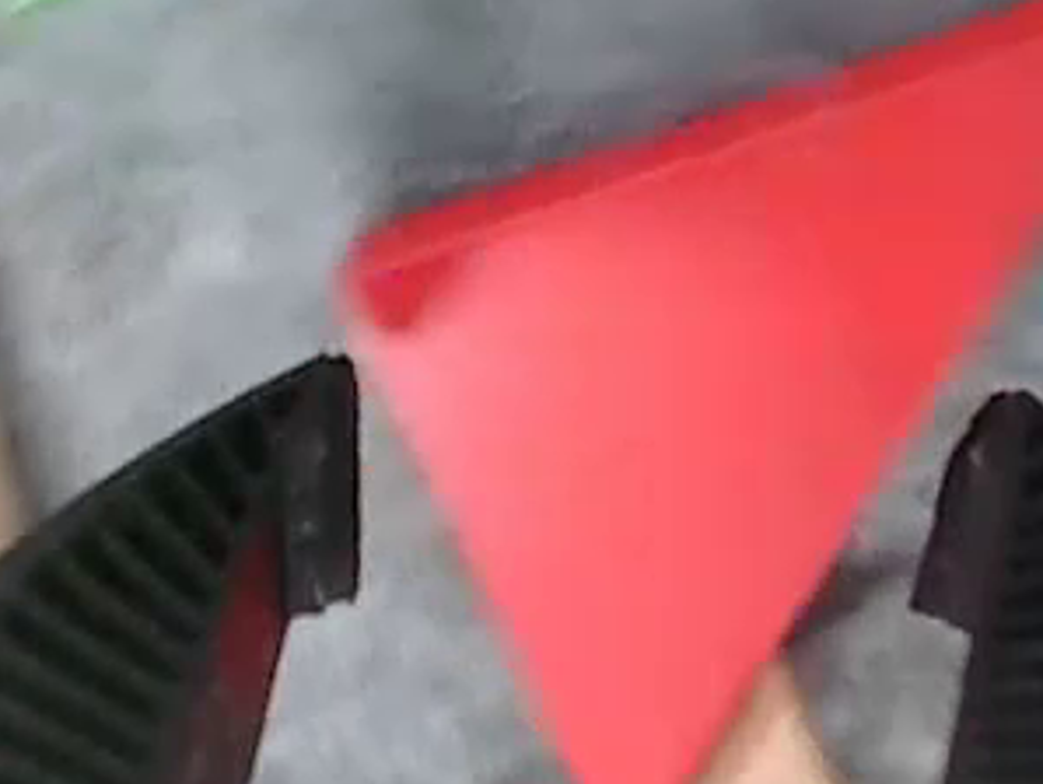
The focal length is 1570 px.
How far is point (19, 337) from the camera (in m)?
0.144
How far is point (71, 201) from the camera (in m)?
0.139
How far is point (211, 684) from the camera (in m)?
0.098
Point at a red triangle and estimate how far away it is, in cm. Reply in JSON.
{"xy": [659, 351], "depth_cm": 13.3}
